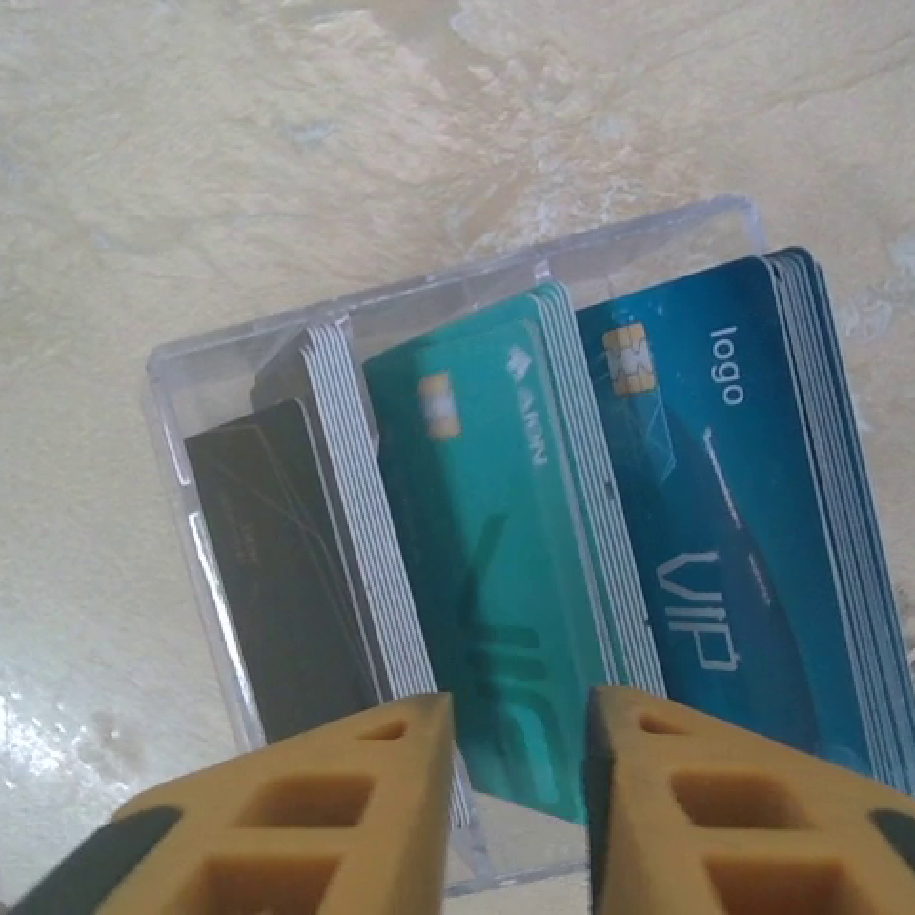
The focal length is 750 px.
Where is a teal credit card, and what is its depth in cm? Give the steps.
Position in the image: (475, 448)
Edges: (444, 331), (566, 819)
Size in the image = √((566 - 444)² + (819 - 331)²) = 503 px
Physical size ≈ 8.6 cm
Distance from the camera = focal length × physical size / size in the image = 750 × 8.6 / 503 = 12.8 cm
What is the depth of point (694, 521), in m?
0.121
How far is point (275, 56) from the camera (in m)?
0.168
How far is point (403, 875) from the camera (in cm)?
6.6
